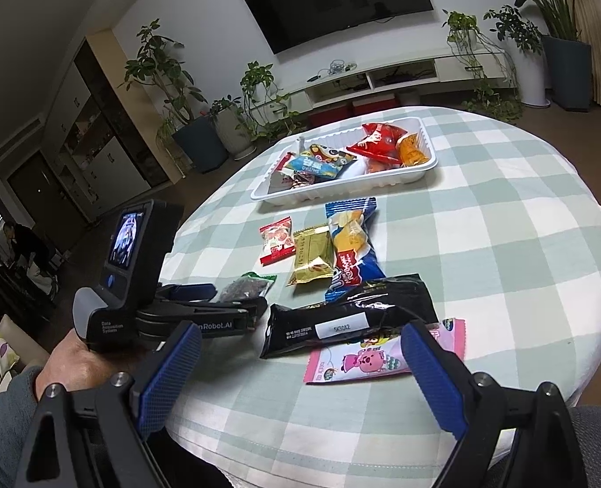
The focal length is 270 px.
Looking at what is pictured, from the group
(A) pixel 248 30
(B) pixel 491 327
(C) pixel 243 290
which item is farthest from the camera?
(A) pixel 248 30

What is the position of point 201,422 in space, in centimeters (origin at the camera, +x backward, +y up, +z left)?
(-18.3, -15.2, 8.5)

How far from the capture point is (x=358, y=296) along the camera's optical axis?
0.624 ft

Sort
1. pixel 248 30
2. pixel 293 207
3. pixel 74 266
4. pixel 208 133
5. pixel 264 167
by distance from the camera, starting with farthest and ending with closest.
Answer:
pixel 74 266 → pixel 208 133 → pixel 248 30 → pixel 264 167 → pixel 293 207

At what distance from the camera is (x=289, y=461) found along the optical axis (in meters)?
0.135

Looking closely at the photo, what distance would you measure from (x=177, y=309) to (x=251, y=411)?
9.7cm

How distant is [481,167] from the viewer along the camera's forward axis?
284 mm

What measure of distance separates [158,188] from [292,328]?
3.487 m

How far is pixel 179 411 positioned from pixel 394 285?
220 millimetres

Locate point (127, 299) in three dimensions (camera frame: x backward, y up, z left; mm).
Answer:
(-153, -37, 116)

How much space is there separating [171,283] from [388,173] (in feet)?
1.119

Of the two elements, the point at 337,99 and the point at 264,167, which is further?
the point at 337,99

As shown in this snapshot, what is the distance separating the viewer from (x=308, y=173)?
15.22 inches

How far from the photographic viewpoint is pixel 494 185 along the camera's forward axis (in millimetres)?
249

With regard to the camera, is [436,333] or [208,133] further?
[208,133]

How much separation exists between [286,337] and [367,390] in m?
0.077

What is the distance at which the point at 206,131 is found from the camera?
226.5cm

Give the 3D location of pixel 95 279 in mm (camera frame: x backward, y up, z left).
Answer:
(-2054, -334, 1986)

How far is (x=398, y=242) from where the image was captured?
255 millimetres

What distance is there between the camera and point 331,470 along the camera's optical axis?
0.122 m

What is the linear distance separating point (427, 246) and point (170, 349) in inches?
8.90

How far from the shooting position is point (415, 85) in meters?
1.539

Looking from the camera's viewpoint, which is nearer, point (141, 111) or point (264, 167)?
point (264, 167)
